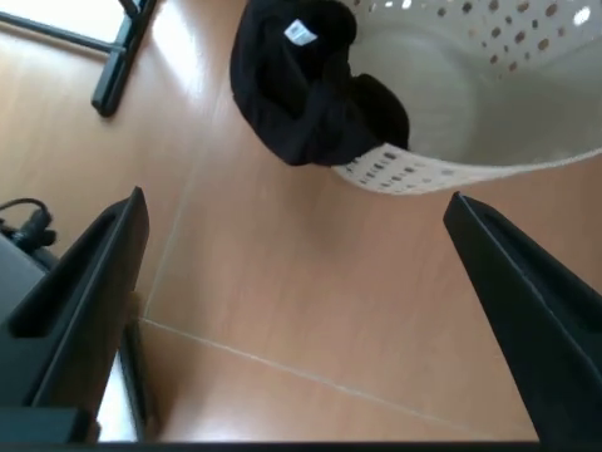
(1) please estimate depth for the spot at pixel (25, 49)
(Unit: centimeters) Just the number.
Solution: 74.6
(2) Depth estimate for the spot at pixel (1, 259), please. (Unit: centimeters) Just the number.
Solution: 48.0
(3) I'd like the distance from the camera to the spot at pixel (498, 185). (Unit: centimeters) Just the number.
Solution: 77.3
